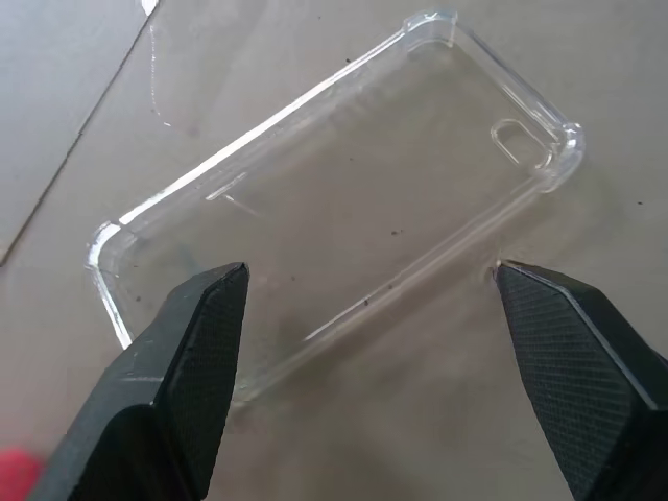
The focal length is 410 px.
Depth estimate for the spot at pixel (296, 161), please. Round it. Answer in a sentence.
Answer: The spot at pixel (296, 161) is at a depth of 12 cm.
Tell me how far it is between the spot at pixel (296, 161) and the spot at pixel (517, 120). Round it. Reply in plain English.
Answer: Straight-line distance, the spot at pixel (296, 161) to the spot at pixel (517, 120): 6 cm.
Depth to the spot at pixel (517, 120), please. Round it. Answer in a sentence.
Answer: The spot at pixel (517, 120) has a depth from the camera of 11 cm.
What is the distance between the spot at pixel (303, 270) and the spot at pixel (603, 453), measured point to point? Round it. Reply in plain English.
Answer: Straight-line distance, the spot at pixel (303, 270) to the spot at pixel (603, 453): 7 cm.
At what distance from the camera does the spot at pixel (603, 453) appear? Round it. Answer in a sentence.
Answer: The picture puts the spot at pixel (603, 453) at a depth of 6 cm.
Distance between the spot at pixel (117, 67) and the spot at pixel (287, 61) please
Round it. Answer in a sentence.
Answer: The spot at pixel (287, 61) lies at a distance from the spot at pixel (117, 67) of about 6 cm.
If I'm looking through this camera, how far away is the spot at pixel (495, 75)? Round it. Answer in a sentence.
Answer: In this image, the depth of the spot at pixel (495, 75) is roughly 12 cm.
